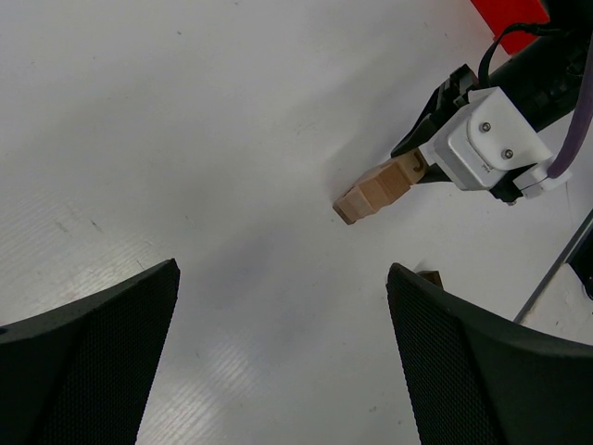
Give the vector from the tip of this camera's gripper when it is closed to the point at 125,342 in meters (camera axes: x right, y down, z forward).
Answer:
(-0.044, 0.017, -0.044)

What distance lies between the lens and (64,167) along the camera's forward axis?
34.3 cm

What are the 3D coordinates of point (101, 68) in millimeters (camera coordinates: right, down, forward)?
(-197, -159, 365)

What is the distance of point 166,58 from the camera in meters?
0.39

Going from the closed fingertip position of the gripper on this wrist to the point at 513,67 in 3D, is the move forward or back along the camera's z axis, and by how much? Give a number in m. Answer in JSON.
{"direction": "forward", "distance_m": 0.103}

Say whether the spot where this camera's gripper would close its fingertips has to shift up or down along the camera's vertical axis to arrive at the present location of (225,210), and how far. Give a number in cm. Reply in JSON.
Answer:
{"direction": "up", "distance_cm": 3.3}

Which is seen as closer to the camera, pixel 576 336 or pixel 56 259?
pixel 56 259

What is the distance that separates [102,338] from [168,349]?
0.28 meters

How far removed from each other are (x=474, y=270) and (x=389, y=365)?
0.18 metres

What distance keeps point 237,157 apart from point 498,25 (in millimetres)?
467

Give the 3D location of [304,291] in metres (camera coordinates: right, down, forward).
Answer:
(0.010, 0.075, 0.407)

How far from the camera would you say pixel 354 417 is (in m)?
0.41

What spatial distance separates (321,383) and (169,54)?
39.7cm

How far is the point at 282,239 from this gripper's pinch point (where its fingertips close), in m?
0.26

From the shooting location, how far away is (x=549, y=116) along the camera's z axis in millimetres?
249

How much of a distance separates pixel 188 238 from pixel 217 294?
0.06m

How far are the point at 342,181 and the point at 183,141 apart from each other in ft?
0.62

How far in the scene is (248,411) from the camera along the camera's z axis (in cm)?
37.0

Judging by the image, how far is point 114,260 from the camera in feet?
1.14

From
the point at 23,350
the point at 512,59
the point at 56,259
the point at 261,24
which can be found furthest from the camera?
the point at 261,24

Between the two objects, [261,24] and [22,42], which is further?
[261,24]

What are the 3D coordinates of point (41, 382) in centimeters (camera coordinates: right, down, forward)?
(-5.1, 3.1, 7.2)

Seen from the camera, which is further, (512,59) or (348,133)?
(348,133)

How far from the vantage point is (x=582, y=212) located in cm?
58.4

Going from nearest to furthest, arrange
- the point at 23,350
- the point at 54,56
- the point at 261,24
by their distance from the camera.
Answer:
the point at 23,350
the point at 54,56
the point at 261,24

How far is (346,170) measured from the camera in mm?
445

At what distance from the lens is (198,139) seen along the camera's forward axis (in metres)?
0.39
